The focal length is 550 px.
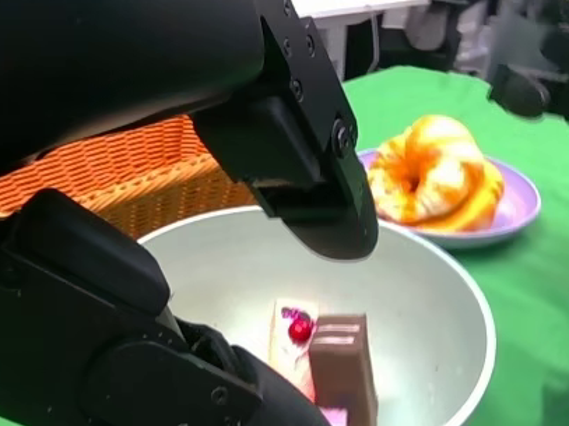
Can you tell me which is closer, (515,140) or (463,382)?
(463,382)

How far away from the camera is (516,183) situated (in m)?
0.538

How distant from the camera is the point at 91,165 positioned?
545 millimetres

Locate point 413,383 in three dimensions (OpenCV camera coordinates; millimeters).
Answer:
(71, 95, 302)

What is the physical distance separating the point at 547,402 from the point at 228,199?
0.294m

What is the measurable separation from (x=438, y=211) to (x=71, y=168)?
1.135 ft

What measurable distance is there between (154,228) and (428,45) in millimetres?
1739

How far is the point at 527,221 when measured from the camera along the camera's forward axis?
465 millimetres

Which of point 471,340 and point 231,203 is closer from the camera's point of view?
point 471,340

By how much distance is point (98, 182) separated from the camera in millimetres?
548

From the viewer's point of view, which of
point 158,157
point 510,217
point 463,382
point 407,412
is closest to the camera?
point 463,382

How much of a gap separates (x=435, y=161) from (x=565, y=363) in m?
0.187

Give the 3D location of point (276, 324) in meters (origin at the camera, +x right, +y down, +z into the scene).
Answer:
(-0.005, 0.063, 0.307)

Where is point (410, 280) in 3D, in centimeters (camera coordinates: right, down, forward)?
(7.2, 3.9, 31.5)

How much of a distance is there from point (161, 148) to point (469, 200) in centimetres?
32.0

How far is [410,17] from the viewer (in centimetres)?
195.8

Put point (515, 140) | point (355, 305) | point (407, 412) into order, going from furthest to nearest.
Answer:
point (515, 140) > point (355, 305) > point (407, 412)

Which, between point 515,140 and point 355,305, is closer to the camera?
point 355,305

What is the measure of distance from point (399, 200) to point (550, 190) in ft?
0.667

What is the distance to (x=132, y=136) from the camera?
0.572m

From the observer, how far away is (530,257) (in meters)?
0.466

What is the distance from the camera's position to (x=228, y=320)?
0.345m

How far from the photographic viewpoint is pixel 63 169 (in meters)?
0.527
